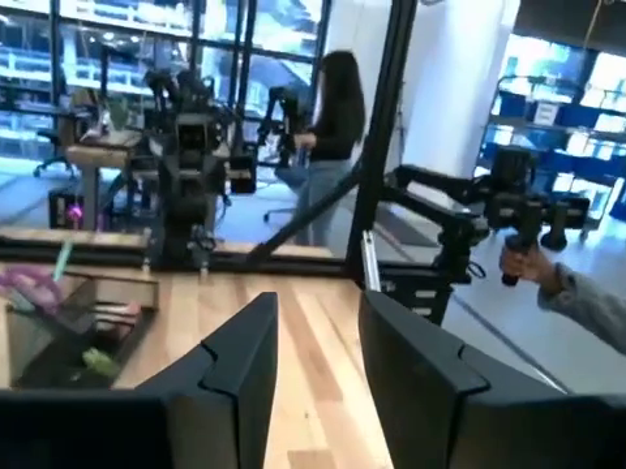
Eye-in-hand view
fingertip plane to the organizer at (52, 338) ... 0.28 meters.
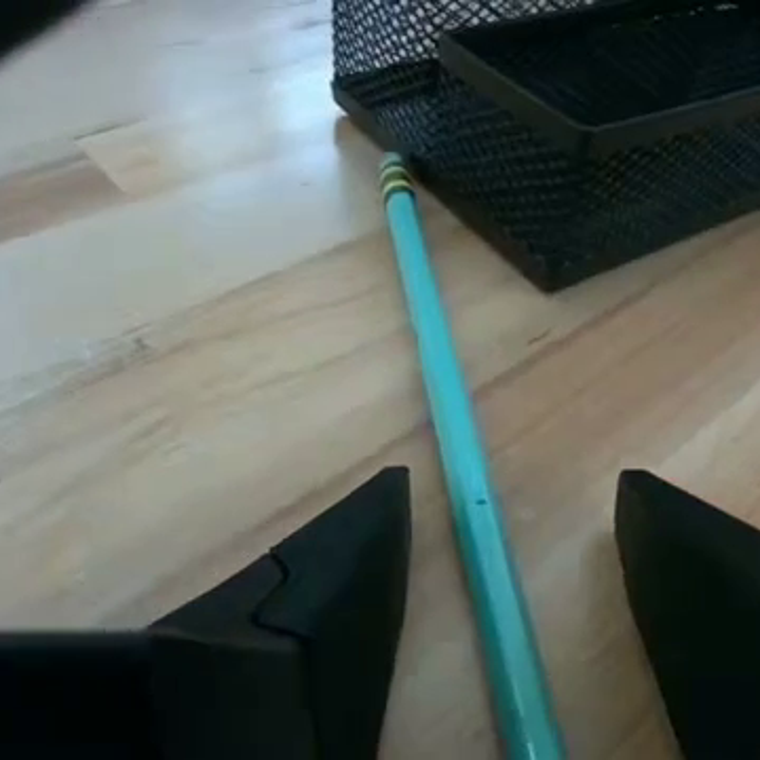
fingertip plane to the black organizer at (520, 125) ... 0.06 meters.
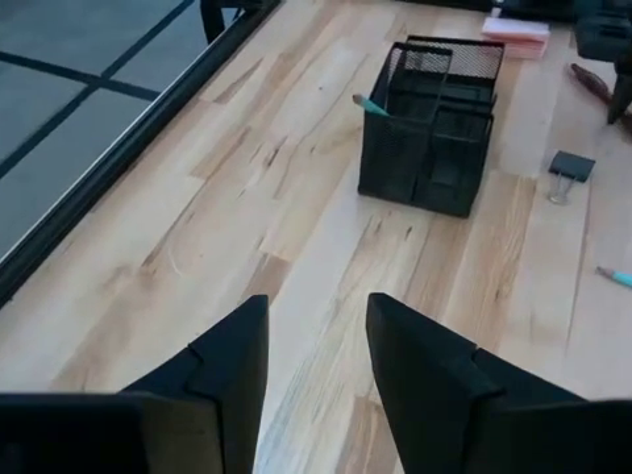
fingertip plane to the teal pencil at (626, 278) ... 0.21 meters.
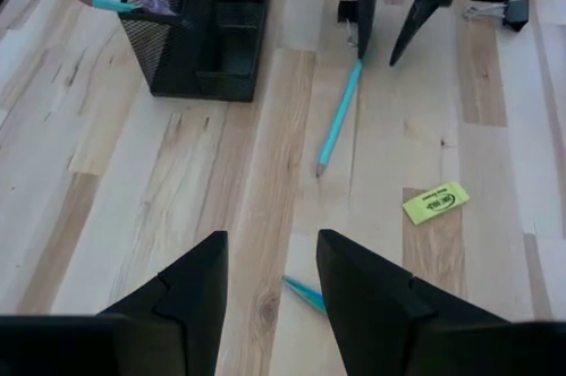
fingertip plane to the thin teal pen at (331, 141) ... 0.23 meters.
